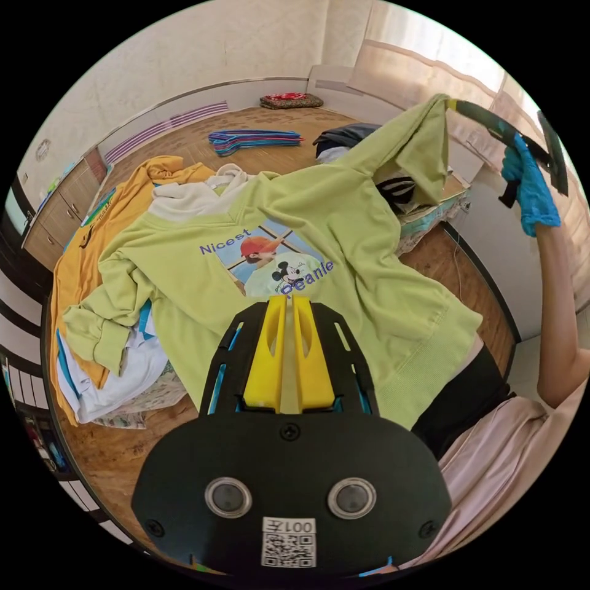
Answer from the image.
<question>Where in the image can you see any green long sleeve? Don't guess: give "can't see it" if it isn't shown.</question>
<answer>(344, 246)</answer>
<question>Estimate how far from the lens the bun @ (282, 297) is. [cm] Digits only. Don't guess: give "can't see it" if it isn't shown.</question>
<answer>can't see it</answer>
